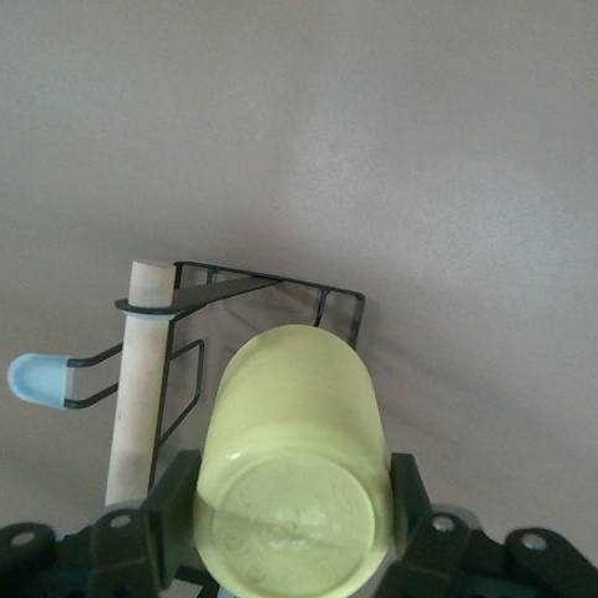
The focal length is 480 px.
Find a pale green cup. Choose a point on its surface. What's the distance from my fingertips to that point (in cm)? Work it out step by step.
Where the fingertips would meet: pixel (299, 476), depth ≈ 16.4 cm
Pale green cup: pixel (293, 503), depth ≈ 13.0 cm
Forward = object depth − fingertip depth = 13.0 − 16.4 = -3.4 cm
Right of the fingertips ≈ 0.1 cm
Down from the fingertips ≈ -0.5 cm
Distance = √(forward² + right² + down²) = √((-3.4)² + 0.1² + (-0.5)²) = 3.4 cm
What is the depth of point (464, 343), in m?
0.317
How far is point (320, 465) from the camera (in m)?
0.128
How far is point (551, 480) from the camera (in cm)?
31.9
